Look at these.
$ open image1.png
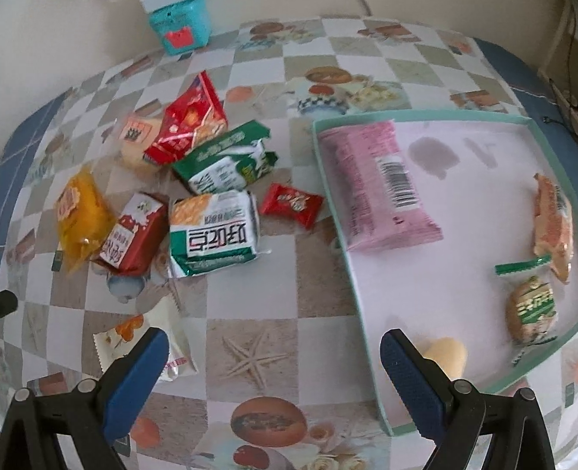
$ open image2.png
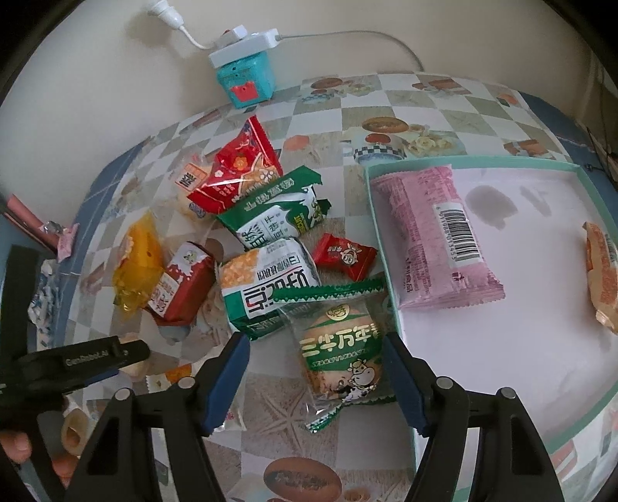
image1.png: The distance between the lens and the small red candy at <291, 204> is 19.0 cm.
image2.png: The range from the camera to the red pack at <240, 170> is 15.7 cm.
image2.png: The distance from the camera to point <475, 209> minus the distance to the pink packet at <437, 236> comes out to 4.1 cm.
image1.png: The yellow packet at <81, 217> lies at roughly 17.8 cm from the camera.
